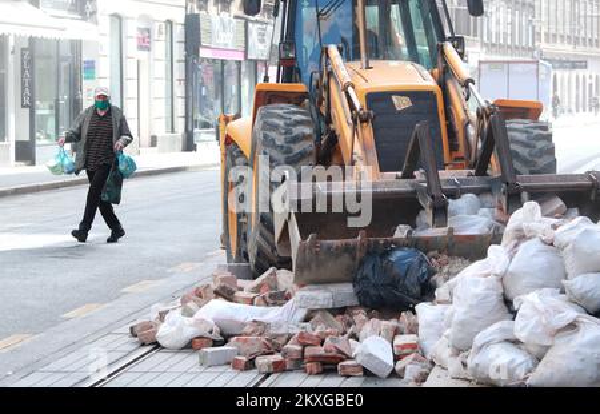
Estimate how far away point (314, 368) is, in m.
11.93
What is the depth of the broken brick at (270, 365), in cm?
1204.0
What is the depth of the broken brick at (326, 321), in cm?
1319.1
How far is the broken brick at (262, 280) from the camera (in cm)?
1480.3
